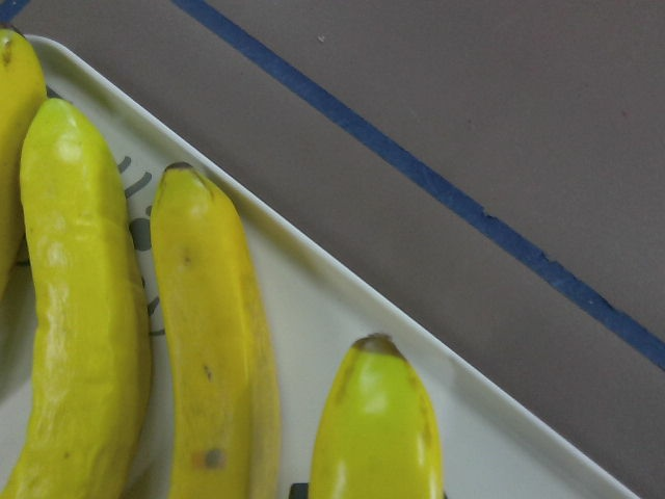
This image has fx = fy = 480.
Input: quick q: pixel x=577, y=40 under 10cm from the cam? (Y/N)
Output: N.
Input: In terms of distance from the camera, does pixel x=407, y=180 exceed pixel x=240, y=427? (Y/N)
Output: Y.
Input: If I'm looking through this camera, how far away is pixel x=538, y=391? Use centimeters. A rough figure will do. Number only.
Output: 20
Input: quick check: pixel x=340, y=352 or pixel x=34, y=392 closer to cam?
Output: pixel x=34, y=392
